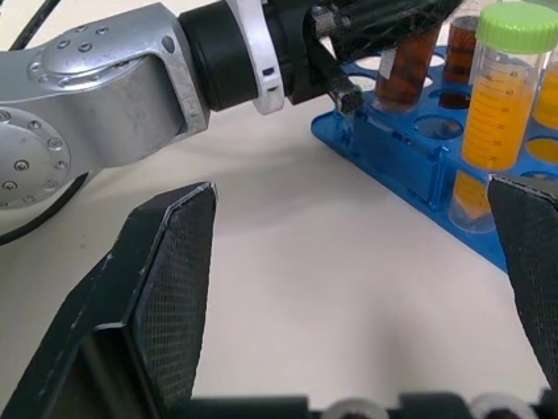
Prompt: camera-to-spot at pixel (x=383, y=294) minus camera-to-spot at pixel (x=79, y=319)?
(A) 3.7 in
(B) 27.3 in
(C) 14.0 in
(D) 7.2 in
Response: D

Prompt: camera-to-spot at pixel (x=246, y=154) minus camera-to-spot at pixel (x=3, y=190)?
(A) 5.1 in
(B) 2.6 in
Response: A

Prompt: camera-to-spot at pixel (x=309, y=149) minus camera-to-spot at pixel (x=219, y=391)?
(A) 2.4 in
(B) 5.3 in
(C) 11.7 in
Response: B

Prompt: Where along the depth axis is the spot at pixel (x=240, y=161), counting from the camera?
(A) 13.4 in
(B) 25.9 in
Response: A

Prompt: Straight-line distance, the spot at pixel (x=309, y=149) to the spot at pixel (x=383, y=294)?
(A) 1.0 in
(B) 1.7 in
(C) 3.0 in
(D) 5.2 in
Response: D

